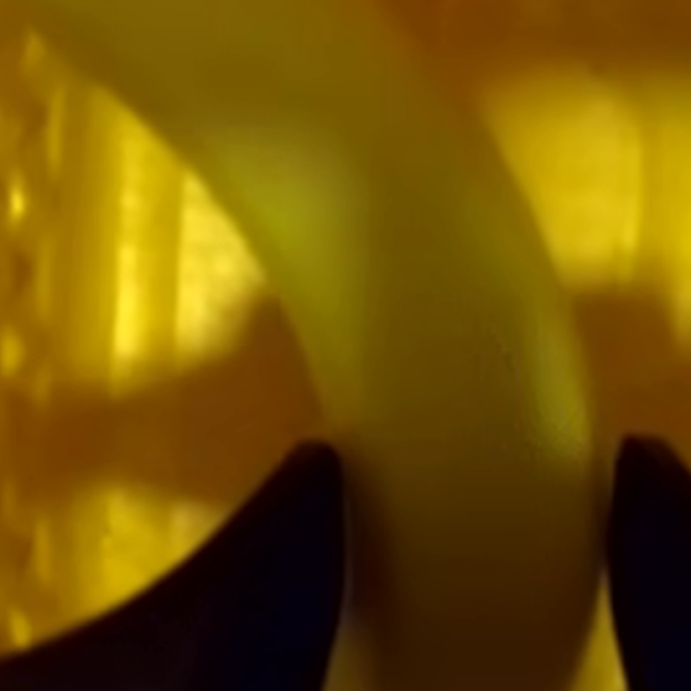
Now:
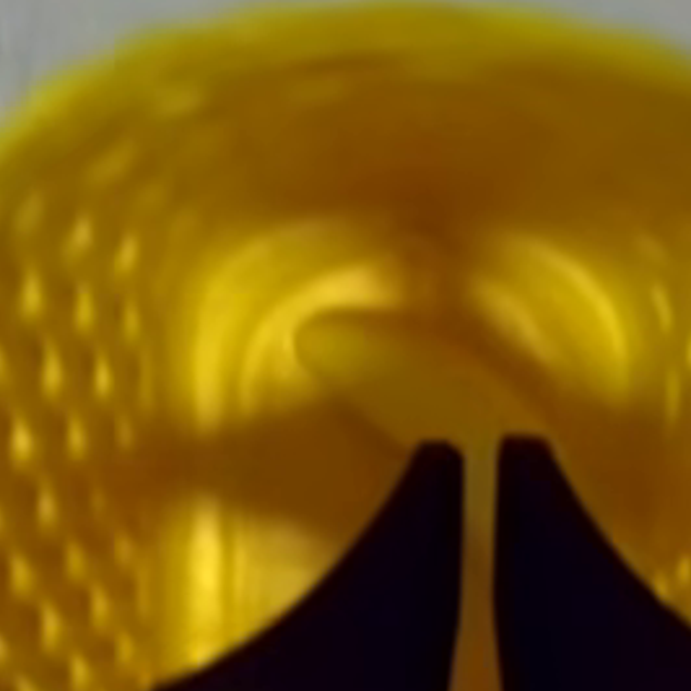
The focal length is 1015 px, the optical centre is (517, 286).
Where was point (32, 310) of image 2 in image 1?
out of view
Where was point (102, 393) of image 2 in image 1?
out of view
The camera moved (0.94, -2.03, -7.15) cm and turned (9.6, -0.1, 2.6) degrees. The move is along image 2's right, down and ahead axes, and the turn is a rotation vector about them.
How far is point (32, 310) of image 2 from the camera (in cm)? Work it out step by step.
In image 1: out of view, so can't triangulate
Estimated depth ≈ 19.1 cm
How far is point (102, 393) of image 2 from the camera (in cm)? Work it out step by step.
In image 1: out of view, so can't triangulate
Estimated depth ≈ 22.4 cm
